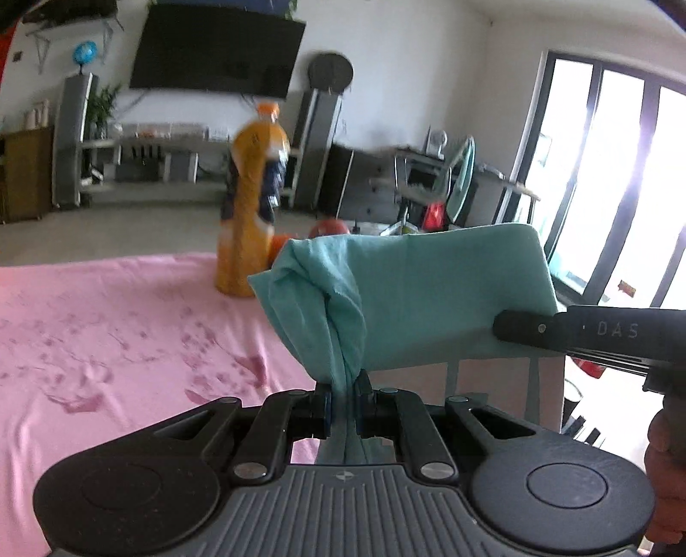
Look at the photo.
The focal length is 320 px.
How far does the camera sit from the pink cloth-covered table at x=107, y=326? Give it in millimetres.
332 mm
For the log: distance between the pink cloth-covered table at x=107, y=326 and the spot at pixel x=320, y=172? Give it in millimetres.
2261 mm
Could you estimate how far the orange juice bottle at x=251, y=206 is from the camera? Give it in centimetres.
42 cm
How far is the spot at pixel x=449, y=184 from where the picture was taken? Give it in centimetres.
186 cm
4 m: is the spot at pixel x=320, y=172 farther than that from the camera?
no
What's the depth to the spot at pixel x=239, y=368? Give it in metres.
0.35 m
